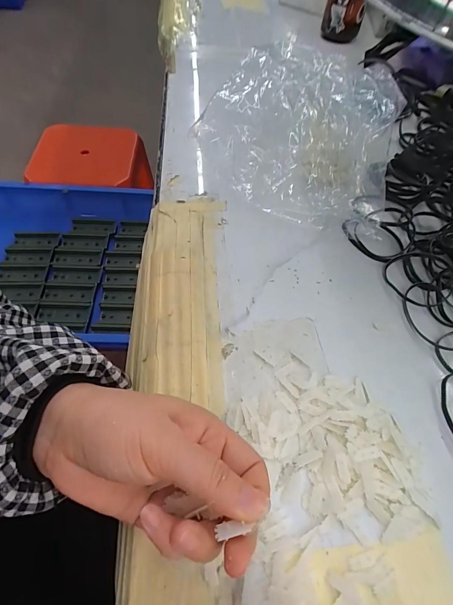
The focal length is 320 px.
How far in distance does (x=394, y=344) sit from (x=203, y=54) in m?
0.612

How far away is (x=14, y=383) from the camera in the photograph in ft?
0.531

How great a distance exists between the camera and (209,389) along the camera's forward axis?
247 millimetres

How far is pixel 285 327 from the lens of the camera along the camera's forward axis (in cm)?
28.6

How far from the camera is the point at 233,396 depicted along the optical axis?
9.81 inches

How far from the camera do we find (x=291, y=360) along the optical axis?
0.879ft

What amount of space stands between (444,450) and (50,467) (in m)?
0.262

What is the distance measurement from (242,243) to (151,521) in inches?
9.96

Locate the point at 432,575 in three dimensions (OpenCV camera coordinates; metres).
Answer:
(0.126, 0.166, 0.197)

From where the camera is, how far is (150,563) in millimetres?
193

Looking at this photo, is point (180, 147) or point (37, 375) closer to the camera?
point (37, 375)

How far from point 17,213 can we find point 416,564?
0.875 meters

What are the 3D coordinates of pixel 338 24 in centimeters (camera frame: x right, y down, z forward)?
(21.0, -52.1, 60.5)

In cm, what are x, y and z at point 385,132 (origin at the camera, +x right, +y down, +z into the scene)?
(18.7, -19.9, 37.9)

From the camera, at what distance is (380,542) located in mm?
204

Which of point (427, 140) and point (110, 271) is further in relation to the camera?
point (110, 271)

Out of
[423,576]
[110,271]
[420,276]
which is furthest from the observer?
[110,271]

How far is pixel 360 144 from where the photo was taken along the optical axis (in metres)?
0.381

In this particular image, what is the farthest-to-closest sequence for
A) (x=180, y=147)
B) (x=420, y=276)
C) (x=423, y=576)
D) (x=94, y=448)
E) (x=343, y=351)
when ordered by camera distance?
(x=180, y=147)
(x=420, y=276)
(x=343, y=351)
(x=423, y=576)
(x=94, y=448)

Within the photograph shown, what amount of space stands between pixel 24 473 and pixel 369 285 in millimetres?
306

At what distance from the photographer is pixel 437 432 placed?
244 mm

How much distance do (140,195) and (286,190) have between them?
427 millimetres

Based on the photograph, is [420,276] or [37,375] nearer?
[37,375]
